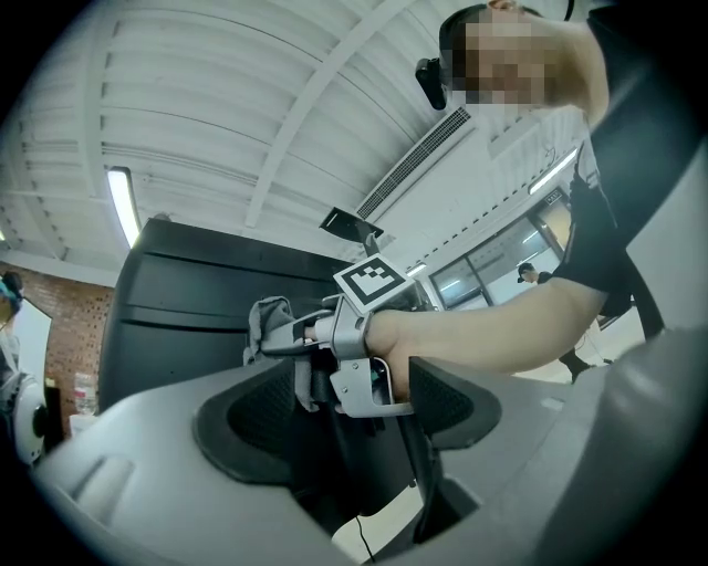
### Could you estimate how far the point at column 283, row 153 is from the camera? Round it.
106 cm

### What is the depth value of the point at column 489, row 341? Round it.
10 cm

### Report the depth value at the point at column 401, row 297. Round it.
16 cm

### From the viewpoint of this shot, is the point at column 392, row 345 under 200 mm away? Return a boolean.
true

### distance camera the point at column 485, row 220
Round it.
281 cm

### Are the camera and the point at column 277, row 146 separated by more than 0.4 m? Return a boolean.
true

